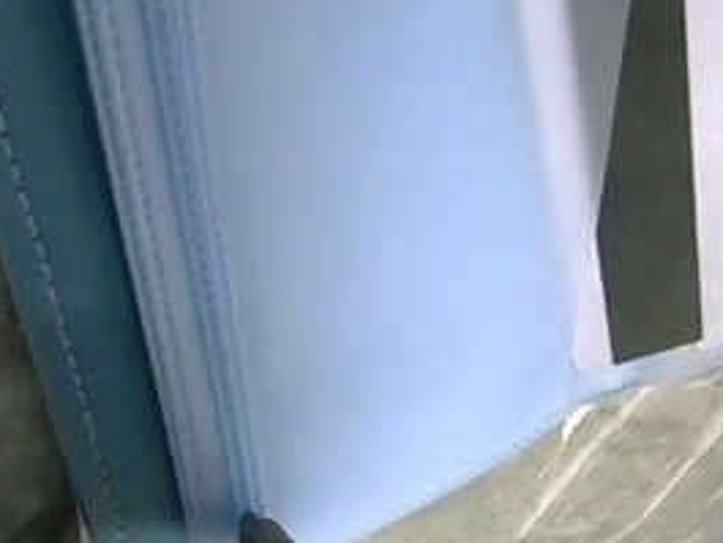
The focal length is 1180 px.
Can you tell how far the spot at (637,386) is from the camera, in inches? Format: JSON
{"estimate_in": 7.5}
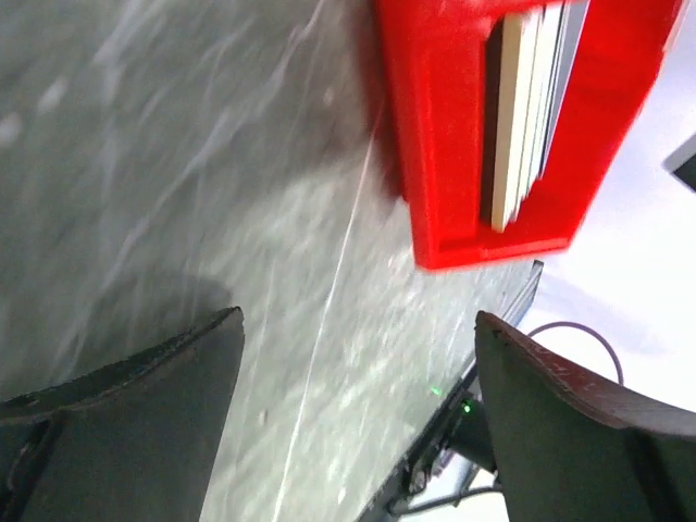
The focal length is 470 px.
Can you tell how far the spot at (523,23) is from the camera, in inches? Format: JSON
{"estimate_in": 4.9}
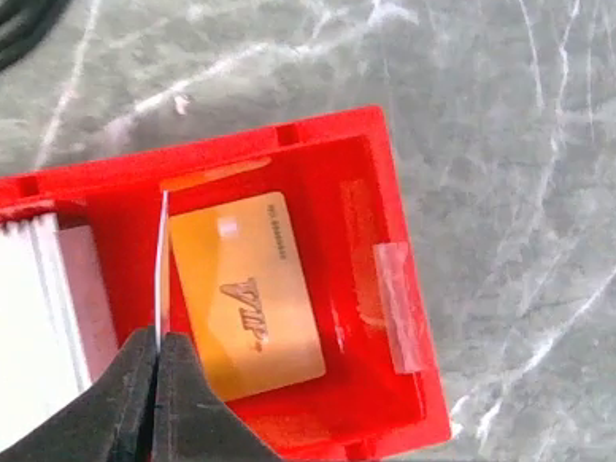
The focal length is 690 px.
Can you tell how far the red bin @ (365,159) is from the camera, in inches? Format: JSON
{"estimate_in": 10.0}
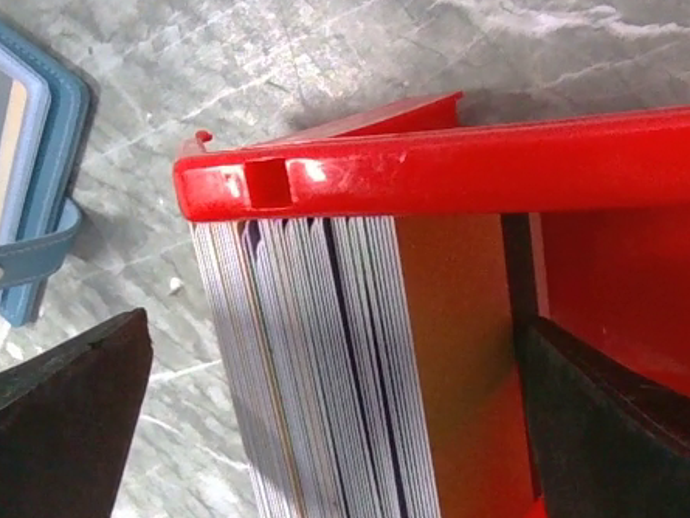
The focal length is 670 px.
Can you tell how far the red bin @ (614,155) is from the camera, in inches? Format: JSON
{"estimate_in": 3.0}
